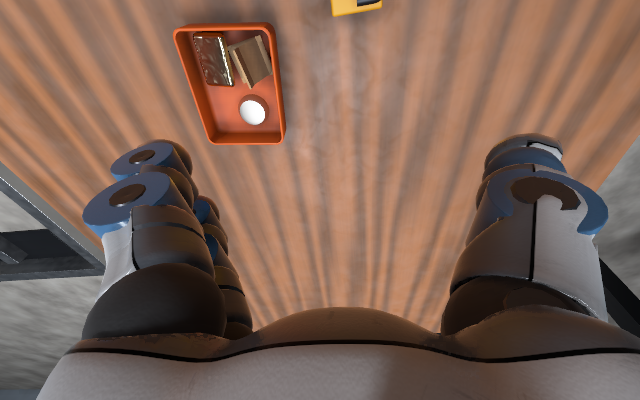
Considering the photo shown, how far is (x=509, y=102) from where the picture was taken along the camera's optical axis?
0.328 m

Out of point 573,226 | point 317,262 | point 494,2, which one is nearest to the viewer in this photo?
point 573,226

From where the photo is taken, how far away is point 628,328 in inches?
58.26

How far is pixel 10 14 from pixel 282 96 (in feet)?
0.985

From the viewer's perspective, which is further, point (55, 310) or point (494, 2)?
point (55, 310)

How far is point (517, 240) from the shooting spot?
0.195 feet

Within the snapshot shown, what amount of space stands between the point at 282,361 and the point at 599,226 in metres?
0.077

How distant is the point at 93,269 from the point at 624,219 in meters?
3.649

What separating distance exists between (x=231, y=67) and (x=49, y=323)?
4.298 meters

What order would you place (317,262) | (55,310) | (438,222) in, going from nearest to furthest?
(438,222)
(317,262)
(55,310)

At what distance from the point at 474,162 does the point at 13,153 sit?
709 mm

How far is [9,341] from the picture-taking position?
11.006ft

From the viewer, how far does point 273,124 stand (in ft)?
1.153

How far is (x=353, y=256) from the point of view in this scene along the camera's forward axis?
1.811 feet

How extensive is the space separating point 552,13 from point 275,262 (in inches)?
22.36

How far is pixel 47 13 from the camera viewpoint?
0.276 m

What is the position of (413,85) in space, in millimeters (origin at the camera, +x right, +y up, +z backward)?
(116, 142, -317)

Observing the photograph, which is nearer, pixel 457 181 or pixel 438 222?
pixel 457 181

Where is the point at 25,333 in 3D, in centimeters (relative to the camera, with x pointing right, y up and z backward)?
(-363.3, -164.7, -315.6)

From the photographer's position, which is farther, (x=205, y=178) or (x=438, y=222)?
(x=438, y=222)

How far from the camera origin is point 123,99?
0.336m

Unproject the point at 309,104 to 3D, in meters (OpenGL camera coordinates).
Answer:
(-0.014, 0.125, -0.335)

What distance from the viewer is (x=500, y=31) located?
0.278 meters
